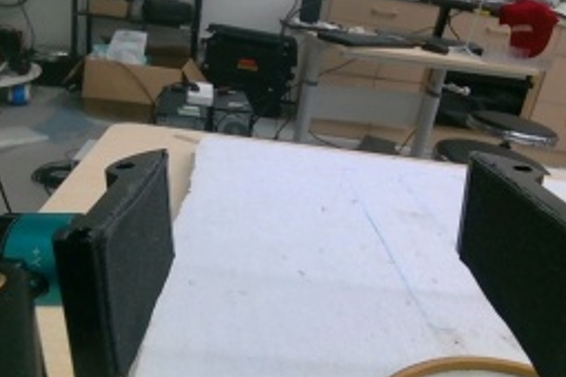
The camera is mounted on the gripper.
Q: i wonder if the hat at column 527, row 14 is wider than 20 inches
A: No
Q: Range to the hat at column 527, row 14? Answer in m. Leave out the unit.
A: 1.669
